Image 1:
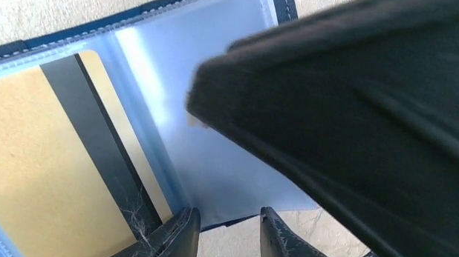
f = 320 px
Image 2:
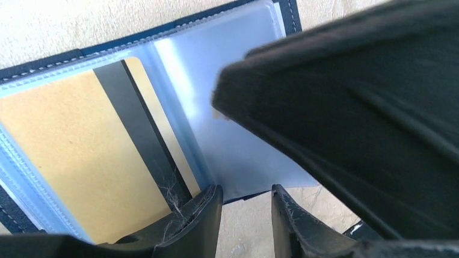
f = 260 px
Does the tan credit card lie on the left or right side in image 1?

left

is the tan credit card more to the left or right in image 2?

left

